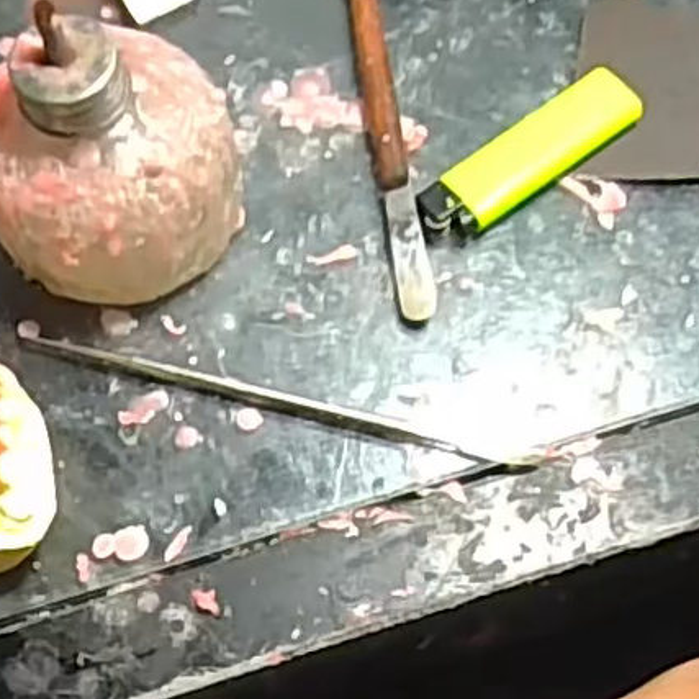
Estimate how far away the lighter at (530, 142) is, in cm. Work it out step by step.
Edge pixels: (426, 232), (631, 88)
True size across the view ≈ 8.0 cm
Size in pixels = √((631 − 426)² + (232 − 88)²) = 251 px
Focal length ≈ 1020 px
Depth = focal length × true size ÷ size in pixels = 1020 × 8.0 ÷ 251 = 32.5 cm
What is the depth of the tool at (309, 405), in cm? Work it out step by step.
Edge pixels: (20, 337), (534, 467)
True size across the view ≈ 15.9 cm
Size in pixels = √((534 − 20)² + (467 − 337)²) = 530 px
Depth = focal length × true size ÷ size in pixels = 1020 × 15.9 ÷ 530 = 30.6 cm
